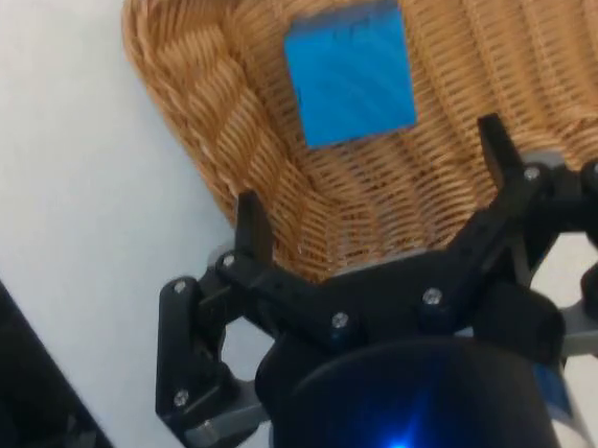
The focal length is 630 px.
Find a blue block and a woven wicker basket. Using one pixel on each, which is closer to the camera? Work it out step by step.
Blue block: pixel (348, 52), depth ≈ 26.6 cm
Woven wicker basket: pixel (348, 204), depth ≈ 36.4 cm
Depths: 26.6 < 36.4
Closer to the camera: blue block
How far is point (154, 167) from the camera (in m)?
0.38
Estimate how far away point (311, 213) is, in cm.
36.0
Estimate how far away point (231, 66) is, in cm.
32.6
